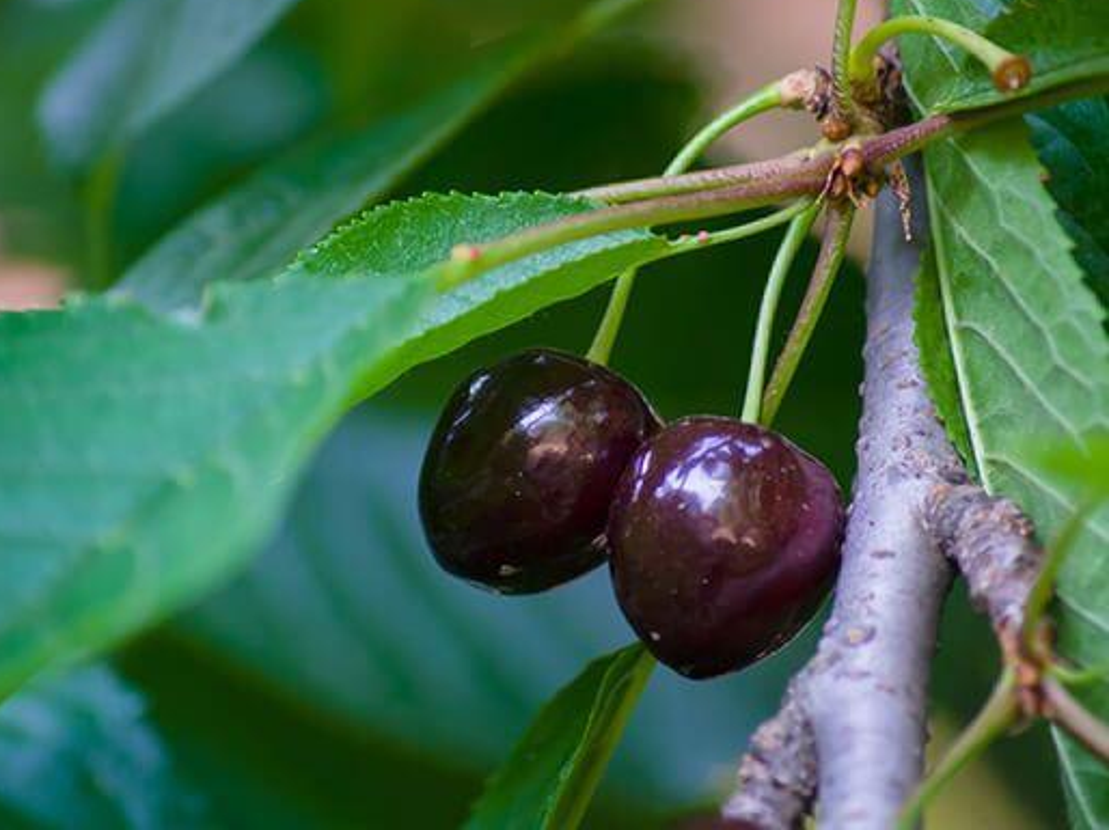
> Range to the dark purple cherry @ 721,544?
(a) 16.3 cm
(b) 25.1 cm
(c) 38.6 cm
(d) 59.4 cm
b
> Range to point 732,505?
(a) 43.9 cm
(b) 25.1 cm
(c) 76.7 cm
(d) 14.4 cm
b
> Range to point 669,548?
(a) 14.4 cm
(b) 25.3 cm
b
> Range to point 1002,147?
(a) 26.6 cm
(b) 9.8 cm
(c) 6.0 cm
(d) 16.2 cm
a
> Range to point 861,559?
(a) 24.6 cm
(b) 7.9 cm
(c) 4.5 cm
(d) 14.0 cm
a
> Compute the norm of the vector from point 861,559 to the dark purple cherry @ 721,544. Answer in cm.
1.3 cm
